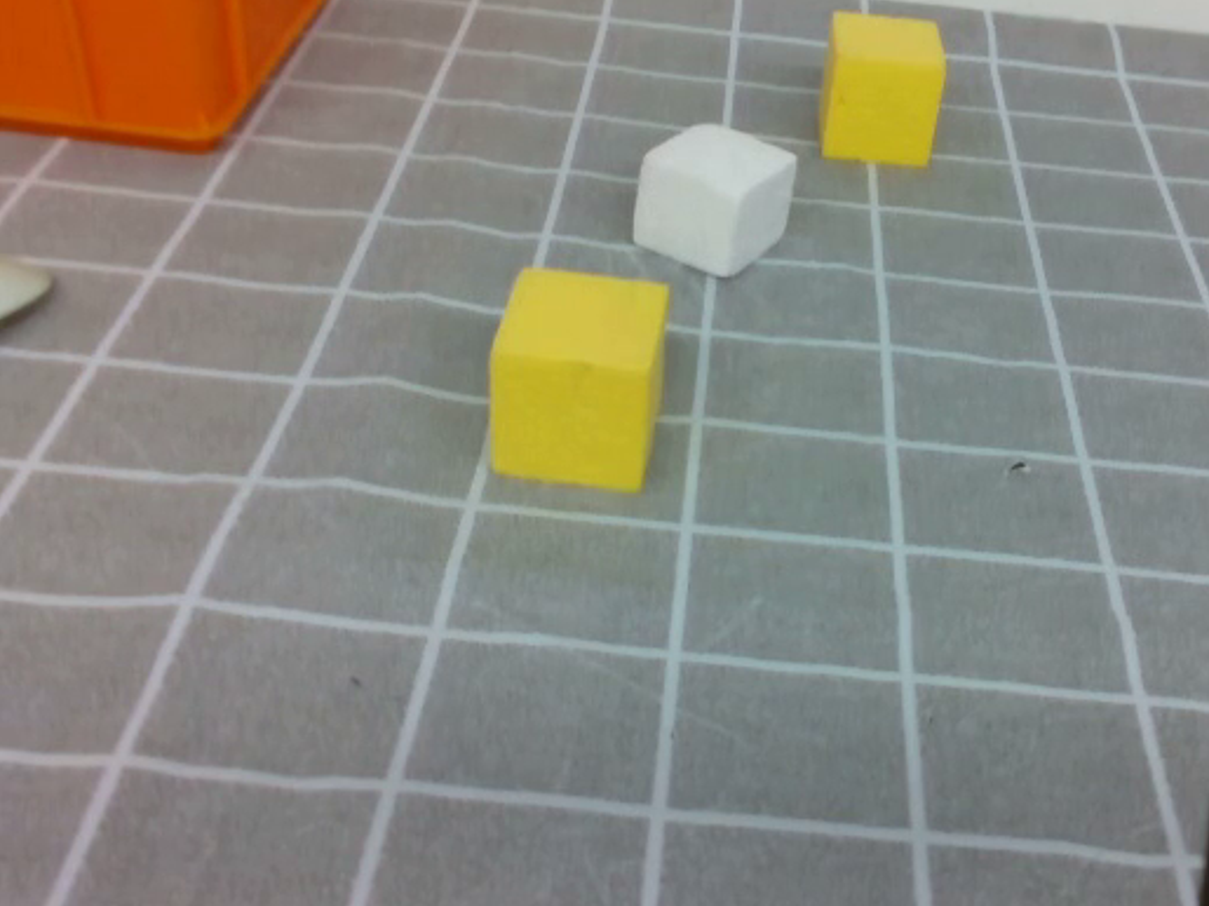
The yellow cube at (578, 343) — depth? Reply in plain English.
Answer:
The yellow cube at (578, 343) is at a depth of 0.32 meters.
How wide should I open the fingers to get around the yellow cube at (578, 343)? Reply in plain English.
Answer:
The yellow cube at (578, 343) measures 0.04 meters across.
